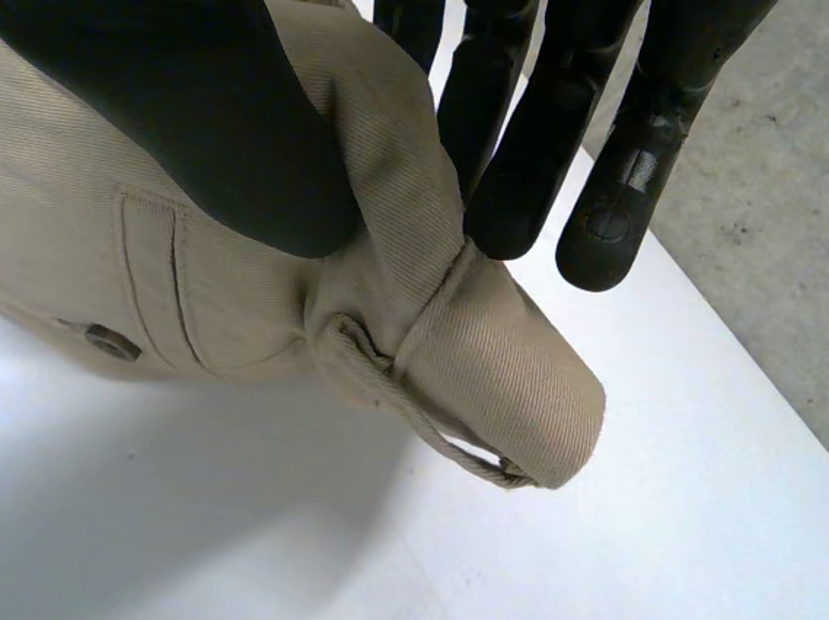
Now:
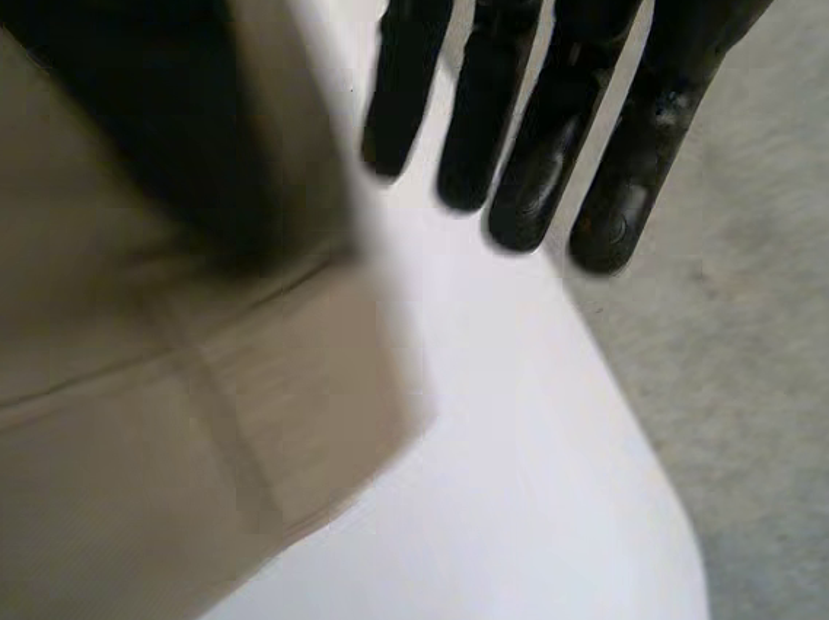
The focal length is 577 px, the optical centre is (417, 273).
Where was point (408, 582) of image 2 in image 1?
[705, 603]
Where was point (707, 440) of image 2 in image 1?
out of view
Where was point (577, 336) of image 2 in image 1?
[795, 431]
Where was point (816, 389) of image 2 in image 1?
out of view
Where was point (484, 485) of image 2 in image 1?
[739, 549]
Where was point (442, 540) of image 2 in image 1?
[719, 581]
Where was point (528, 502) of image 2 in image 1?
[775, 566]
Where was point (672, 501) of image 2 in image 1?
out of view
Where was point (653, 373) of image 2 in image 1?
out of view
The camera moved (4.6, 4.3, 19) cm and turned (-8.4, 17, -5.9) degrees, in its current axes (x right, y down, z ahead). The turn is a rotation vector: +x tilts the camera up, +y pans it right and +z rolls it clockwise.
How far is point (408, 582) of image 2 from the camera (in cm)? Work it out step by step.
In image 1: (705, 603)
Lens distortion: small
With the camera's turn undone = (705, 603) rotated by (8.4, -17, 5.9) degrees = (477, 492)
Shift in y = 492 - 582 = -90 px
Pixels from centre = 492 - 273 = 219 px
Depth = (focal length * move down - pixels from centre * move ahead) / shift = (577 * 4.3 - 219 * 19) / (-90) = (2481.1 - 4161) / (-90) = -1679.9 / (-90) = 18.7 cm
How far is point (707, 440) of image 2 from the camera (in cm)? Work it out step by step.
In image 1: out of view, so can't triangulate
Depth by eye: about 52.9 cm
